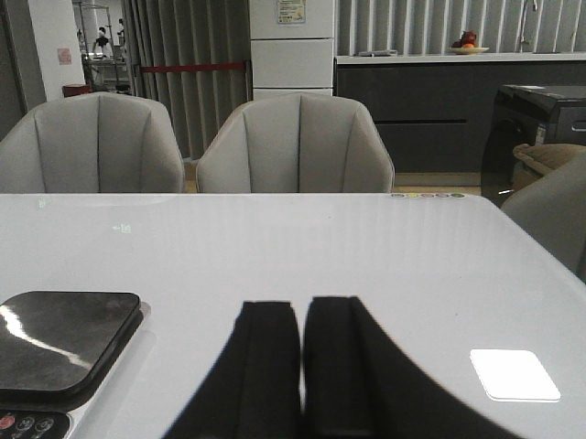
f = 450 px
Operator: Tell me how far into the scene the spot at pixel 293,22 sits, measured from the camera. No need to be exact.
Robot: ~116 inches
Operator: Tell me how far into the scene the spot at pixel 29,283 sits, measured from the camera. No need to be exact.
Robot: ~22 inches
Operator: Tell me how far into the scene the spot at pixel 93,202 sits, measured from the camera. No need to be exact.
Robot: ~34 inches
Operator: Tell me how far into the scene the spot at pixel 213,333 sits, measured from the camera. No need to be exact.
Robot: ~18 inches
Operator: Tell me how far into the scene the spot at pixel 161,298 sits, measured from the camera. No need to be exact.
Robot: ~21 inches
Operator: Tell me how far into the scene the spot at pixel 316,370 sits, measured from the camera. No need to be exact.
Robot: ~4 inches
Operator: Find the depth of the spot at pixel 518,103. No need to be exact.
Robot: ~72 inches
